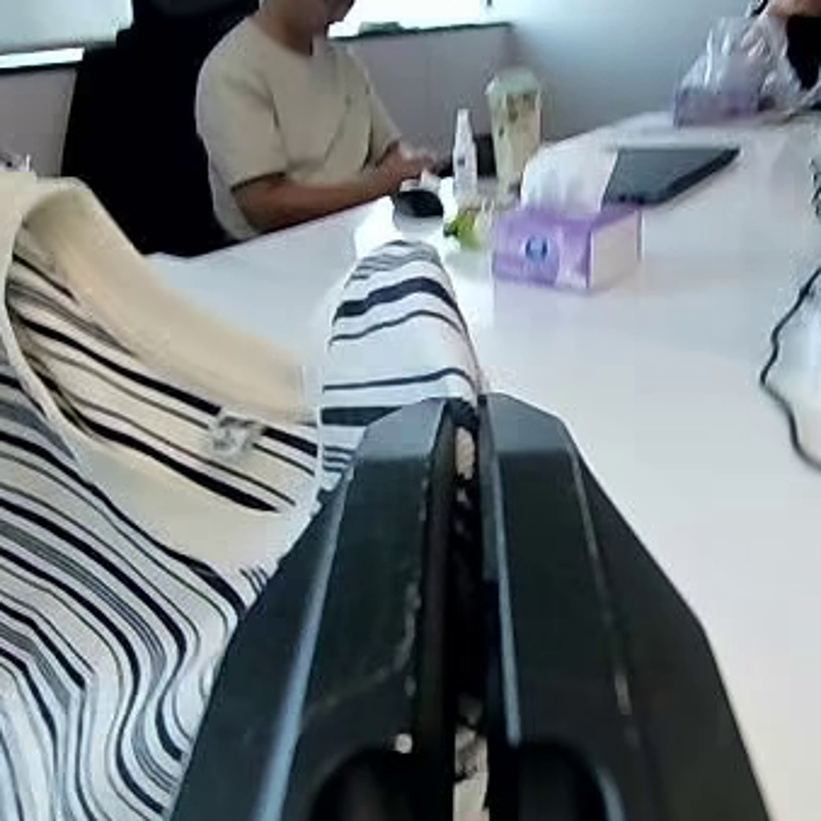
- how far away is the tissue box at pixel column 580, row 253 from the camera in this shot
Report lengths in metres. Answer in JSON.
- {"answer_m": 0.640}
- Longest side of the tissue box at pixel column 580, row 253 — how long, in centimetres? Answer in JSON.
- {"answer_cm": 13.5}
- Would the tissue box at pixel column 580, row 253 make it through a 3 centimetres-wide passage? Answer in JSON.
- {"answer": false}
